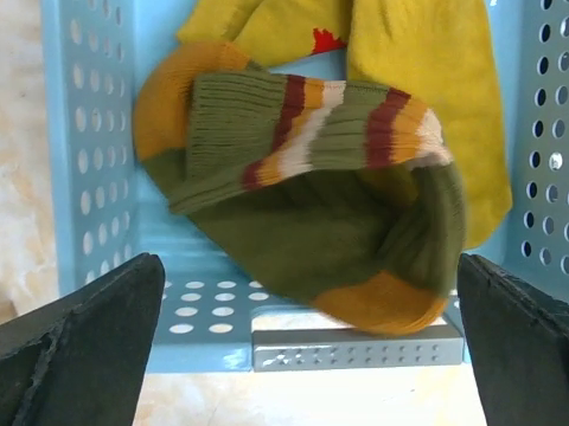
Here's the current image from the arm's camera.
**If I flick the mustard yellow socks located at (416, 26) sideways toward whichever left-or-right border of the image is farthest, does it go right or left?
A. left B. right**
A

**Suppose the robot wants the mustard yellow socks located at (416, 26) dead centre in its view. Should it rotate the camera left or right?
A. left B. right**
B

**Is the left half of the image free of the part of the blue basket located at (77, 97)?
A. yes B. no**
B

